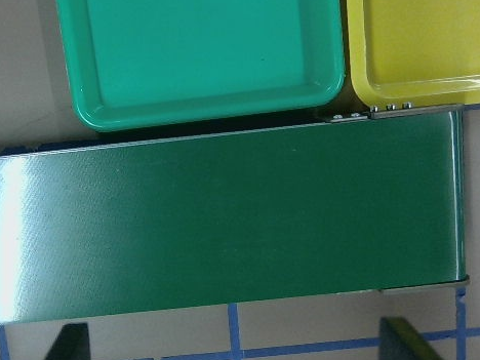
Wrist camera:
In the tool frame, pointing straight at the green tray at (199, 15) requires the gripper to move up.
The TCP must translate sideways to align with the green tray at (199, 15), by 1 cm left.
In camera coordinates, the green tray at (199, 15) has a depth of 45 cm.
